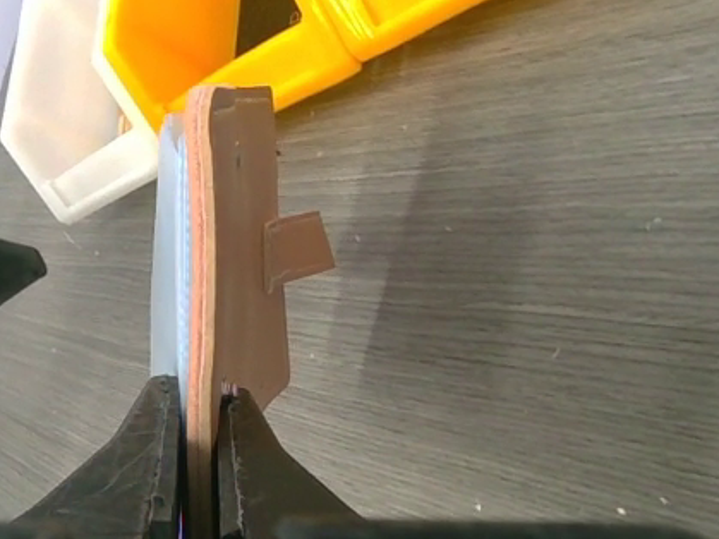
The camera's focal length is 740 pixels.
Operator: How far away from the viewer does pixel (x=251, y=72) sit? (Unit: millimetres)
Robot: 334 millimetres.
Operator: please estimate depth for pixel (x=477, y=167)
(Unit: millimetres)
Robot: 293 millimetres.
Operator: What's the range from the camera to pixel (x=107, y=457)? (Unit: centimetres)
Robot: 10 centimetres.
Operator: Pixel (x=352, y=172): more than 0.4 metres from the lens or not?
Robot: No.
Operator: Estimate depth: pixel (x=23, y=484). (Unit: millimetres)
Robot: 449 millimetres.
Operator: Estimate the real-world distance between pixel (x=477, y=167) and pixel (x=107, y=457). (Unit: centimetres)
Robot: 22 centimetres.
